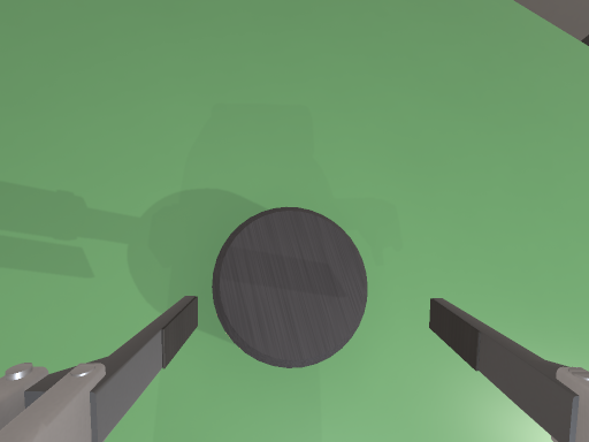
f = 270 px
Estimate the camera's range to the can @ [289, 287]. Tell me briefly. That's 13.9 centimetres.
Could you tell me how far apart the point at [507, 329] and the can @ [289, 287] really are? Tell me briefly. I get 16.9 centimetres.
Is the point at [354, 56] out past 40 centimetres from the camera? no
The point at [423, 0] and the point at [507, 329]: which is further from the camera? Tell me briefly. The point at [423, 0], it's more distant.
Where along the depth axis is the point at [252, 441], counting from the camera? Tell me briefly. About 14.3 centimetres.
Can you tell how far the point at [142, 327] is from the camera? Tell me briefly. Looks like 15.2 centimetres.
